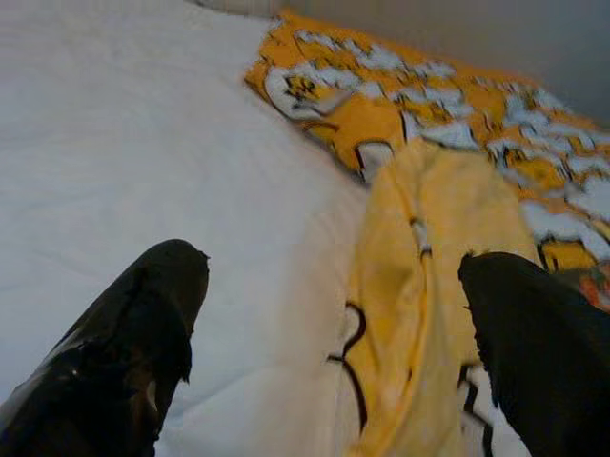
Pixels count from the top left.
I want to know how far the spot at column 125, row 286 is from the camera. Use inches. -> 2.9 inches
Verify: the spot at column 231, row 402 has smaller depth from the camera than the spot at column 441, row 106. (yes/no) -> yes
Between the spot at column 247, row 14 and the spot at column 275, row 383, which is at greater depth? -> the spot at column 247, row 14
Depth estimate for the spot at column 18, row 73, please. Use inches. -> 22.0 inches
